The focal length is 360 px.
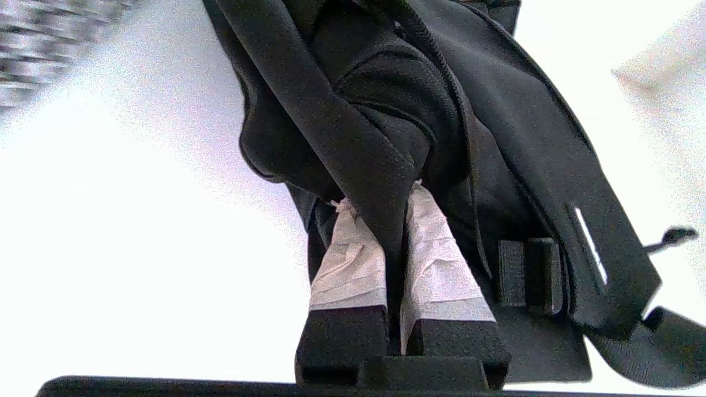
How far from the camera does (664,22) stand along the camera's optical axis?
0.481 metres

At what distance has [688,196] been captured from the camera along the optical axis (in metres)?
0.487

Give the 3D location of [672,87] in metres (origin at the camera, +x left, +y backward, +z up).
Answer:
(-0.487, -0.547, 0.177)

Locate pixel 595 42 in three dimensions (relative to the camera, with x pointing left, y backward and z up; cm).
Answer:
(-34.3, -50.8, 22.9)

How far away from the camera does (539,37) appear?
50.5 cm

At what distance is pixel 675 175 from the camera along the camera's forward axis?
506 millimetres

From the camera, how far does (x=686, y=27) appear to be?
49.3 cm

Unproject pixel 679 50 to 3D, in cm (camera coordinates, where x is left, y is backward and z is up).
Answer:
(-47.6, -52.3, 22.3)

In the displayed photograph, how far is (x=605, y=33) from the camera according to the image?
497 mm

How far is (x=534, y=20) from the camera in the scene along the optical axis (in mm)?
486

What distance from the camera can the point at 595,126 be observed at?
50.5cm

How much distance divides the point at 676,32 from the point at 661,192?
0.225 metres

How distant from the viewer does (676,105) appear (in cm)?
53.5
